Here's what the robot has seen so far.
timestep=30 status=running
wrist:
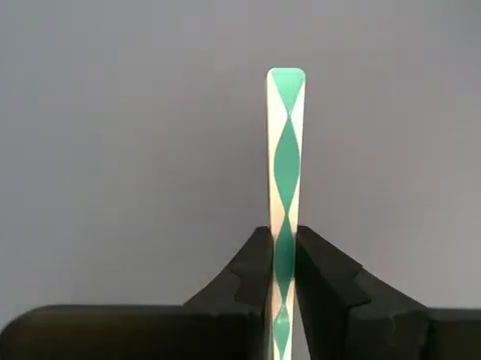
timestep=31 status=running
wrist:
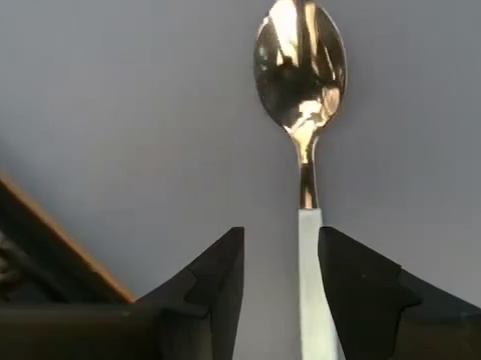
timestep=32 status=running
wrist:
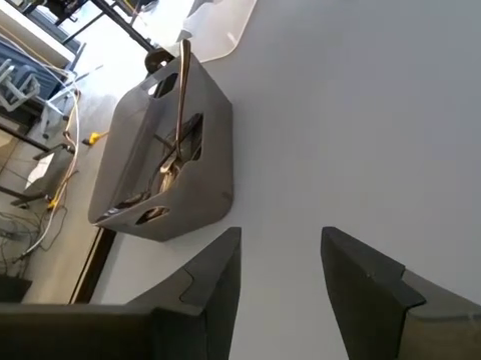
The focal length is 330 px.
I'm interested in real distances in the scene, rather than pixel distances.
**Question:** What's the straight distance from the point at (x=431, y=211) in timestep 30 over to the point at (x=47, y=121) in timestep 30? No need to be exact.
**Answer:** 6in.

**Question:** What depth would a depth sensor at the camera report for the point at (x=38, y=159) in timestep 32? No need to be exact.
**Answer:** 129in.

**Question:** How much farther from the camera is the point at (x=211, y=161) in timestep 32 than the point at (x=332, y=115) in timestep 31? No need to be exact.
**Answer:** 9in.

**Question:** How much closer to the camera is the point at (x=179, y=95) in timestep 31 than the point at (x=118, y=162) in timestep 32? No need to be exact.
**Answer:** 11in.

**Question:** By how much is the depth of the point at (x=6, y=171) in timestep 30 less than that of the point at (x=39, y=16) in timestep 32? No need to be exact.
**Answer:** 137in.

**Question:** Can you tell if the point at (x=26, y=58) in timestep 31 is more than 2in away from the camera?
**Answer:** Yep.

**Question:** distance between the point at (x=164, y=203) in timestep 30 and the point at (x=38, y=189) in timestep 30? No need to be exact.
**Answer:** 2in.

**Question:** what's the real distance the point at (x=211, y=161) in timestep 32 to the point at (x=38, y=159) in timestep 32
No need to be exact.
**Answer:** 140in.

